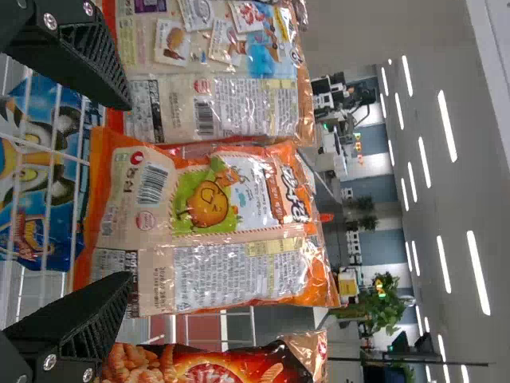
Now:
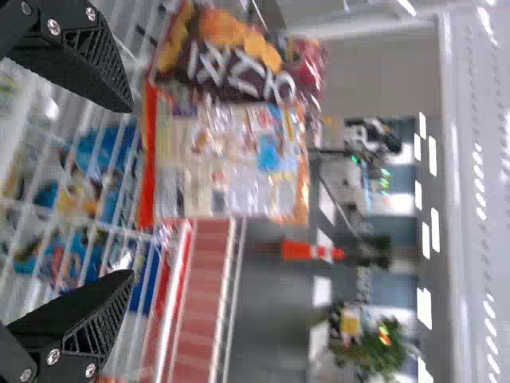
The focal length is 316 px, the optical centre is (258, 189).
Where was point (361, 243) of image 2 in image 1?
[345, 208]
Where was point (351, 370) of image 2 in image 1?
[354, 330]
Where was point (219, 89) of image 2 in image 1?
out of view
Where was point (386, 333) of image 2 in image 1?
[382, 288]
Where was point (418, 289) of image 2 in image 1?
[405, 241]
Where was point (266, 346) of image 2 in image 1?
[271, 322]
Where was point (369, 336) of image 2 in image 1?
[367, 294]
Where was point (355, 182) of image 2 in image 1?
[330, 149]
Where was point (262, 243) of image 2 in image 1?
hidden
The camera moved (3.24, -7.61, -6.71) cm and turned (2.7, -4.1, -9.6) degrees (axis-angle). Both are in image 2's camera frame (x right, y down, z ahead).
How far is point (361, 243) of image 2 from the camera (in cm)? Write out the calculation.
Same point in image 1: (345, 208)
Lens distortion: small
Corrected for the turn = (345, 208) rotated by (-2.7, 4.1, 9.6) degrees = (364, 240)
Shift in x = 364 - 361 = 3 px, too small to triangulate
Depth by eye ≈ 620.9 cm
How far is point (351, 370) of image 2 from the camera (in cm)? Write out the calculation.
Same point in image 1: (354, 330)
Lens distortion: small
Corrected for the turn = (354, 330) rotated by (-2.7, 4.1, 9.6) degrees = (354, 368)
Shift in x = 354 - 351 = 3 px, too small to triangulate
Depth by eye ≈ 543.4 cm
